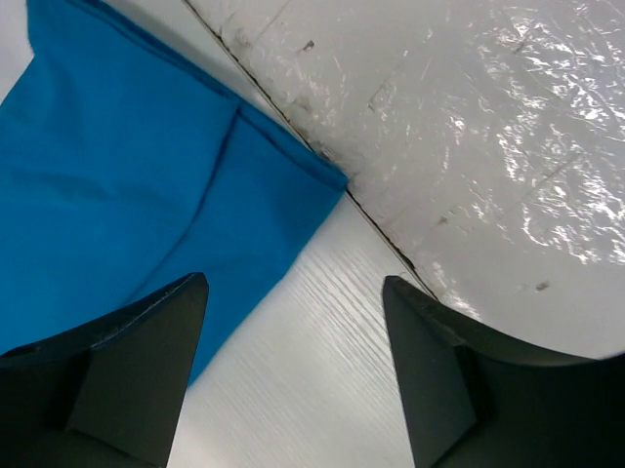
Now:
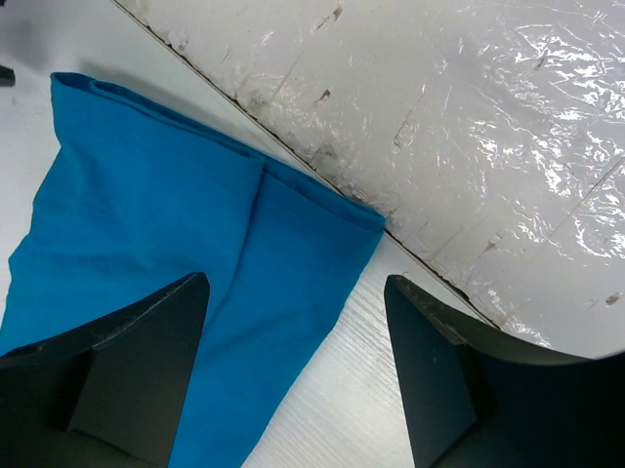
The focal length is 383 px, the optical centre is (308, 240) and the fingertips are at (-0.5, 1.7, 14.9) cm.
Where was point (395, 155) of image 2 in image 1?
[367, 118]
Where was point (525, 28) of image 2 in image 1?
[512, 9]
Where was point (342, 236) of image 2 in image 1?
[304, 190]
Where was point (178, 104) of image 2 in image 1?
[158, 30]
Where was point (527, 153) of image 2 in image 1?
[492, 136]
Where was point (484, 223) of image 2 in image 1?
[441, 198]
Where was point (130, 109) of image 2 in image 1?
[110, 28]
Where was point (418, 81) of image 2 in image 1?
[401, 46]
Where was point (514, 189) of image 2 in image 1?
[473, 169]
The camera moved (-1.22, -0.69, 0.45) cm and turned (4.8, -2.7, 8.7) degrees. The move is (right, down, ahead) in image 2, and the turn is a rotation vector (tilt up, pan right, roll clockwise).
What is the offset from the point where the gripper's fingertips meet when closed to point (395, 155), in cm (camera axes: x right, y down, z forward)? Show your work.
Same point in image 1: (367, 118)
Lens distortion: small
With the camera's turn undone = (367, 118) rotated by (-4.8, 2.7, -8.7) degrees = (367, 143)
Parallax in x = 367 - 395 = -28 px
Pixels from centre = 367 - 308 = 59 px
Depth = (focal length * move right - pixels from centre * move ahead) / parallax = (383 * (-1.22) - 59 * 0.45) / (-28) = (-467.26 - 26.55) / (-28) = -493.81 / (-28) = 17.6 cm
Right of the camera = (x - centre x) * depth / focal length = (395 - 308) * 17.6 / 383 = 4.0 cm
Down from the camera = (y - centre y) * depth / focal length = (155 - 240) * 17.6 / 383 = -3.9 cm
Offset = (right, down, depth) - fingertips = (4.0, -3.9, 17.6) - (-0.5, 1.7, 14.9) = (4.5, -5.6, 2.7) cm
Between the fingers? no
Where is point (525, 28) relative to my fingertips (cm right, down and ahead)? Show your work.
Same point in image 1: (512, 9)
Lens distortion: small
With the camera's turn undone = (512, 9) rotated by (-4.8, 2.7, -8.7) degrees = (491, 18)
Parallax in x = 491 - 525 = -34 px
Pixels from centre = 491 - 308 = 183 px
Depth = (focal length * move right - pixels from centre * move ahead) / parallax = (383 * (-1.22) - 183 * 0.45) / (-34) = (-467.26 - 82.35) / (-34) = -549.61 / (-34) = 16.2 cm
Right of the camera: about 9.4 cm
Down from the camera: about -9.2 cm
Offset = (right, down, depth) - fingertips = (9.4, -9.2, 16.2) - (-0.5, 1.7, 14.9) = (9.9, -10.9, 1.3) cm
Between the fingers? no
